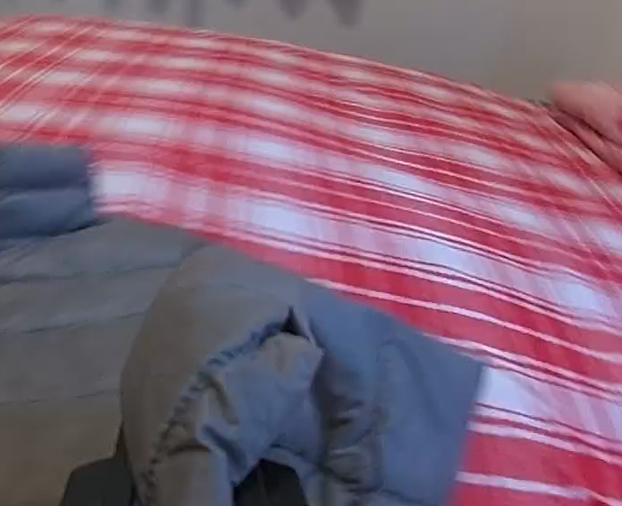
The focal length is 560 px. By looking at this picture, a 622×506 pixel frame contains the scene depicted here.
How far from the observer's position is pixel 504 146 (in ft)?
3.044

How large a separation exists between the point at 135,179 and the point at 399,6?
1.813 meters

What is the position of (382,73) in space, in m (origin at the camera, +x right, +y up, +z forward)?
(0.173, 0.397, 1.193)

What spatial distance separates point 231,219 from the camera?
50.9 centimetres

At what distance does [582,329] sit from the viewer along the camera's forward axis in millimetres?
495

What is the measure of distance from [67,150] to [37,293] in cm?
13.2

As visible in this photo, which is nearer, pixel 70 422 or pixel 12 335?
pixel 70 422

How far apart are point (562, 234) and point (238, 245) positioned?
0.442 meters

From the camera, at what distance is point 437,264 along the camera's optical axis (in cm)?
52.4

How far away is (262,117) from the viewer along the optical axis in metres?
0.769

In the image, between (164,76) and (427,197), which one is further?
(164,76)

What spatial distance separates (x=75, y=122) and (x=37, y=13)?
1.739 metres

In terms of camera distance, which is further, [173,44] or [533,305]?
[173,44]

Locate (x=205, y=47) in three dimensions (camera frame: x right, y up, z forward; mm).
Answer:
(-202, 428, 1080)

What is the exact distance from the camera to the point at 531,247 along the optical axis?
61.1 cm

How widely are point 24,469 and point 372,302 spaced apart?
301 millimetres

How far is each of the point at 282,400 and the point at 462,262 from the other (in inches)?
18.73

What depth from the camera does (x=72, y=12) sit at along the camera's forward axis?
76.81 inches

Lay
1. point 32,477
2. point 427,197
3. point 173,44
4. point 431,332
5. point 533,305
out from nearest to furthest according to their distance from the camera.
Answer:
point 32,477 → point 431,332 → point 533,305 → point 427,197 → point 173,44

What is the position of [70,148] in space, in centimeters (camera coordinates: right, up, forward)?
(-18.7, 8.6, 40.4)

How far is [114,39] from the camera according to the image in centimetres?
104.5

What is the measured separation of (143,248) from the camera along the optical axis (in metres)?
0.396

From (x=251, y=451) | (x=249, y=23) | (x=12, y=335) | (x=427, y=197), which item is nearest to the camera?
(x=251, y=451)
